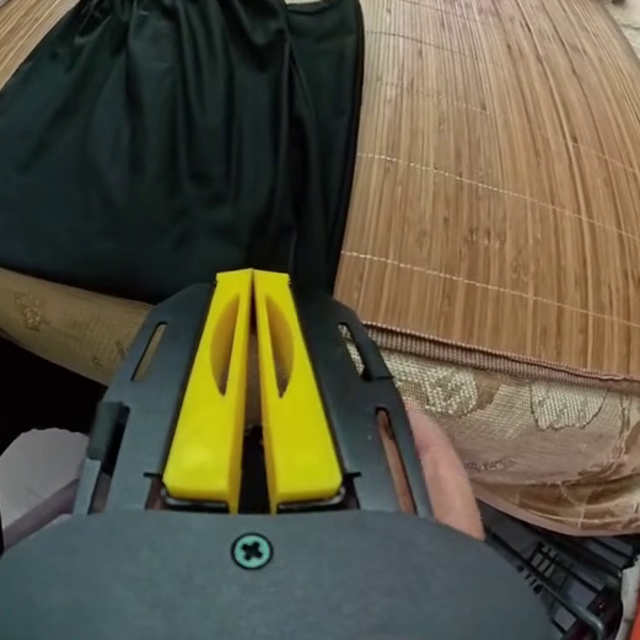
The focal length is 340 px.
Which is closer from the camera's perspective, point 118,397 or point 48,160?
point 118,397

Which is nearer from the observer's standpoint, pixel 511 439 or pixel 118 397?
pixel 118 397

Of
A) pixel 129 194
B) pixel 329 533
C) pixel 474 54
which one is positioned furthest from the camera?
pixel 474 54

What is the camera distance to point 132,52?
224mm

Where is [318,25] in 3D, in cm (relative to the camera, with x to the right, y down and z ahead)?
(1.2, -29.1, 26.4)

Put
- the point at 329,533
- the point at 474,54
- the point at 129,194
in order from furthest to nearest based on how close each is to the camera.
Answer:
the point at 474,54, the point at 129,194, the point at 329,533

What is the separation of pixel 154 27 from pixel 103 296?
10.87 inches

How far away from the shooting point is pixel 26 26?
0.28 meters

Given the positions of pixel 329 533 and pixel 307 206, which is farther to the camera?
pixel 307 206

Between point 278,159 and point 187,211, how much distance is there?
7.5 centimetres

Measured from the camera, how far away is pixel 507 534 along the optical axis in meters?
0.56

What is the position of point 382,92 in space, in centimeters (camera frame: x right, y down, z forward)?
(6.6, -20.5, 27.2)

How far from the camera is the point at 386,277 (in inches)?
9.50

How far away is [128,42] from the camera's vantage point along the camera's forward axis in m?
0.23

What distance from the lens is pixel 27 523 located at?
504 millimetres

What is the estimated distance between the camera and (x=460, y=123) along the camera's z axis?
0.27 meters

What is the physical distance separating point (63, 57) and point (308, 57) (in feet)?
0.94

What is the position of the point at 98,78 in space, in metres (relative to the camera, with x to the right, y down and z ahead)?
(-0.212, -0.241, 0.236)

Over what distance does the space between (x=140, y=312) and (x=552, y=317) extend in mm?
320

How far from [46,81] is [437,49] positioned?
17.36 inches

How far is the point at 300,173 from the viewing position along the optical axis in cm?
23.2

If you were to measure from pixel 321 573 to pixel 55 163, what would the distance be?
13.42 inches

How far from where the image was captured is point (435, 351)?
235 mm
